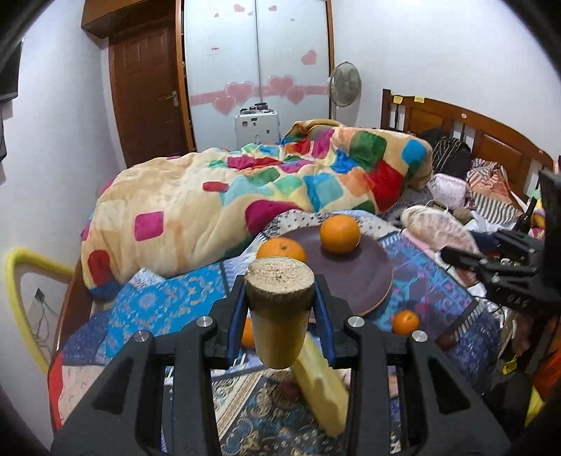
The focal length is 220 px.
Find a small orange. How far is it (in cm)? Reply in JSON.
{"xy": [339, 233], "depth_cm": 31.1}
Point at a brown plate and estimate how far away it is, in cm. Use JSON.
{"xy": [359, 276], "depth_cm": 28.9}
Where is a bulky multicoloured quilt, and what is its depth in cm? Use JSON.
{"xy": [174, 216], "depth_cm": 51.4}
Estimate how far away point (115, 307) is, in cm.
26.3
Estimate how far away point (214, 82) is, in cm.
159.0
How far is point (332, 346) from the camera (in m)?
0.07
